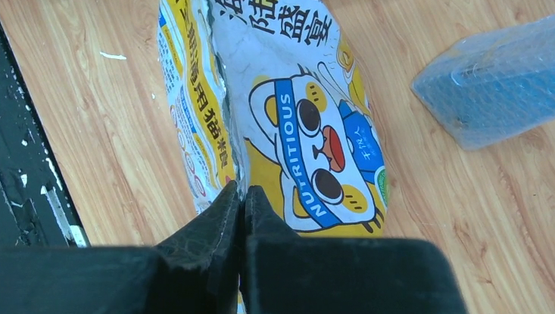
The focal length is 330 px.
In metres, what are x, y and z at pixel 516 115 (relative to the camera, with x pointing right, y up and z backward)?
(0.229, 0.040, -0.323)

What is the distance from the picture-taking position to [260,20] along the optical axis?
0.21 metres

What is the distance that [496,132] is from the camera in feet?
1.18

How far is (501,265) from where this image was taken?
0.42m

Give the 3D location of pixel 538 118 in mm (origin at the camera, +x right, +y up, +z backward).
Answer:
(237, 35, -307)

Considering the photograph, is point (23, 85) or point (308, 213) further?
point (23, 85)

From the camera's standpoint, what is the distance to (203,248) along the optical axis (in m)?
0.08

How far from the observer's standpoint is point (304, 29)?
24.1 centimetres

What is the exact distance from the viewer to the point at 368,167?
255 mm

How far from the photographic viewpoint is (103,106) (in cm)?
38.4

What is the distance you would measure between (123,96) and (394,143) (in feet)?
1.13

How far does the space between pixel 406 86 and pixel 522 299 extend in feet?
0.99

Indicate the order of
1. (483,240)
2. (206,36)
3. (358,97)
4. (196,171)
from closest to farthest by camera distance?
(206,36) → (196,171) → (358,97) → (483,240)

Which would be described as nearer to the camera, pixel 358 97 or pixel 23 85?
pixel 358 97

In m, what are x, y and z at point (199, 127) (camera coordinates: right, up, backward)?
(-0.047, 0.018, -0.194)

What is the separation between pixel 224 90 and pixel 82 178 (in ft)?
1.01

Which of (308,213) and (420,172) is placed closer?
(308,213)

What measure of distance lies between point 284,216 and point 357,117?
12.5 centimetres

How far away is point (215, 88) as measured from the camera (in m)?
0.17

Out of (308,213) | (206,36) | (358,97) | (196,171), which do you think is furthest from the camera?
(358,97)

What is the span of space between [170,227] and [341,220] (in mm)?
253

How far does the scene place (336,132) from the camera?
0.801 feet

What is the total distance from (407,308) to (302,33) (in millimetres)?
237
